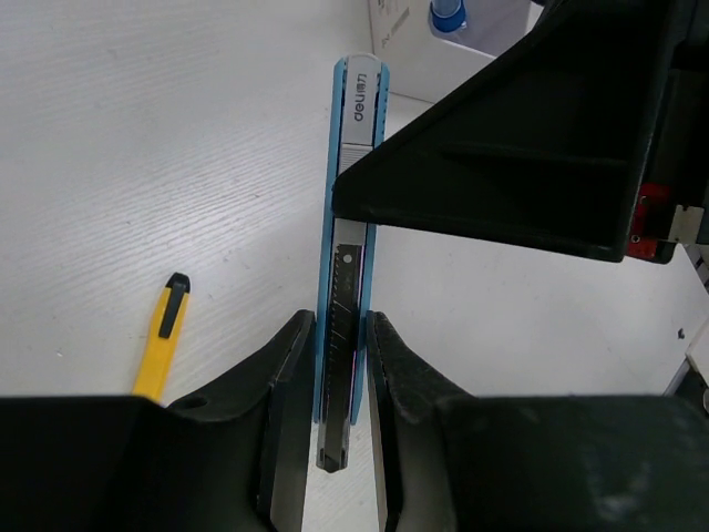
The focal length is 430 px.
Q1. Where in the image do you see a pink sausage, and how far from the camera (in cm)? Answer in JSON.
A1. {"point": null, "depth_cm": null}

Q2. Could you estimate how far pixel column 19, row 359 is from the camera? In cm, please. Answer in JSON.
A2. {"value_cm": 21.5}

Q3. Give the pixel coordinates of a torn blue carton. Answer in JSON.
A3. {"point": null}

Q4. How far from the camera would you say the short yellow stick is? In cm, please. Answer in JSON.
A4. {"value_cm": 24.1}

